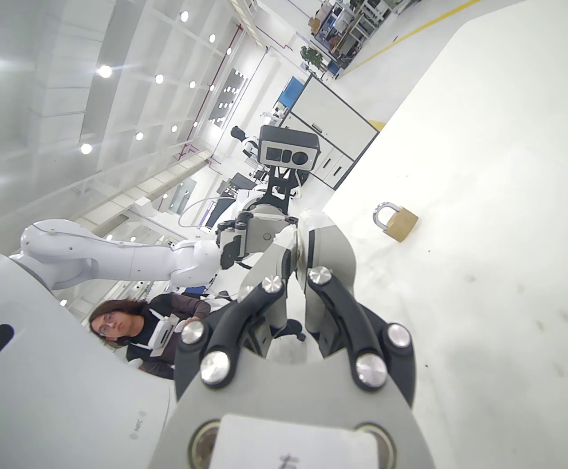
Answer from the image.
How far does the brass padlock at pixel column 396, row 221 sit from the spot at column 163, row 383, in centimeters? Just about 52.5 cm.
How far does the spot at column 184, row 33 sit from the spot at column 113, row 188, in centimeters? Just about 321.0 cm.
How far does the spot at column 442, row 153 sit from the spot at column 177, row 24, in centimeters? Just about 483.7 cm.
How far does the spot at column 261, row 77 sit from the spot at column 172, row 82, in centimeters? Just about 221.1 cm.
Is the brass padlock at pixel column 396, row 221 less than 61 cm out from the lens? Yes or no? yes
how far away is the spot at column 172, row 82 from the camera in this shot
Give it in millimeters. 4035 mm from the camera.
